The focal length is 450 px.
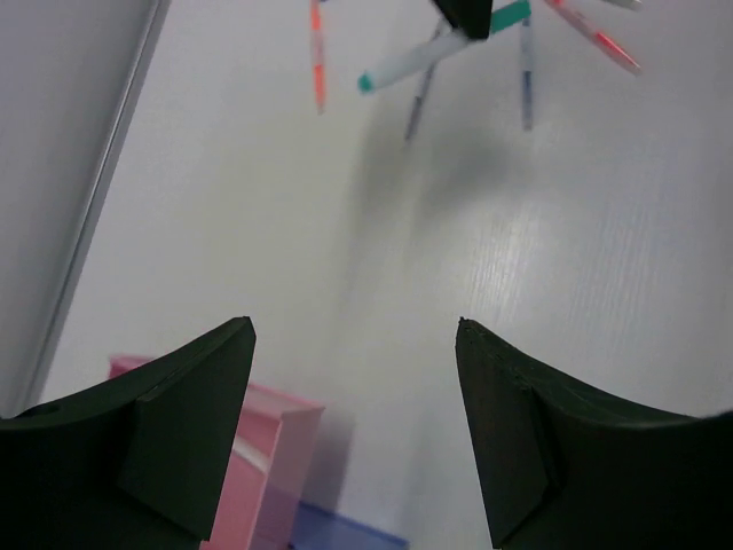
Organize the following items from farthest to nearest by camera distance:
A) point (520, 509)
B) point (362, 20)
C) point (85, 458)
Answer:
1. point (362, 20)
2. point (520, 509)
3. point (85, 458)

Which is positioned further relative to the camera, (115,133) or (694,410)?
(115,133)

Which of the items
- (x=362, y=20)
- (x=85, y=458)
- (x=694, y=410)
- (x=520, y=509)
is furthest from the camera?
(x=362, y=20)

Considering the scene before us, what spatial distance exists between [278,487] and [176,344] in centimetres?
25.9

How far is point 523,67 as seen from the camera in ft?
1.42

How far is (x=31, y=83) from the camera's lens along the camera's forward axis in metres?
0.52

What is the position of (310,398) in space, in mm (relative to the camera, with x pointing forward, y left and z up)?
(437, 58, -120)

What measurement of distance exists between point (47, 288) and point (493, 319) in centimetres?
56.3

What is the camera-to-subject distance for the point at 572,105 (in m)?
0.41

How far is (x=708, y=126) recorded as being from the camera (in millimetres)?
374

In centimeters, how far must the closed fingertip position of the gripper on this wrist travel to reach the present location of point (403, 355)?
27.6

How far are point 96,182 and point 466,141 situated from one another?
49.5 centimetres

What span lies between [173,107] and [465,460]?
1.743 feet

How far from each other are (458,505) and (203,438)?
33.3 cm

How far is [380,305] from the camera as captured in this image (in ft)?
1.42

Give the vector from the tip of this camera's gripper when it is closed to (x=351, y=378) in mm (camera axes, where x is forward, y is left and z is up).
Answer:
(279, 12, -80)

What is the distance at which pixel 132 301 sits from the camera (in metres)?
0.53

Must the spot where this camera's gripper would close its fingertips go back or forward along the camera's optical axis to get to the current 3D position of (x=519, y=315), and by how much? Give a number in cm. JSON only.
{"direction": "forward", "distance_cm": 24.3}

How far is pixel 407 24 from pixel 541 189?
0.779ft

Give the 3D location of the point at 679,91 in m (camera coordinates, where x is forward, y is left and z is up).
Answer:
(0.386, -0.268, 0.160)

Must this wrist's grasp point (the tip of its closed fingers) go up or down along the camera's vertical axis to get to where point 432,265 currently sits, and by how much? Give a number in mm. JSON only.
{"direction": "up", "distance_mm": 28}

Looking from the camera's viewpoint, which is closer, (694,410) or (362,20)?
(694,410)

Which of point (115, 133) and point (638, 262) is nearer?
point (638, 262)

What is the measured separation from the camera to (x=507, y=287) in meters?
0.40

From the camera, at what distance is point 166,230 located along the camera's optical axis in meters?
0.53

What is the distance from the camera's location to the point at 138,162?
568 mm

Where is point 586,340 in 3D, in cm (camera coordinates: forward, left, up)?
(37.2, -18.0, -5.5)
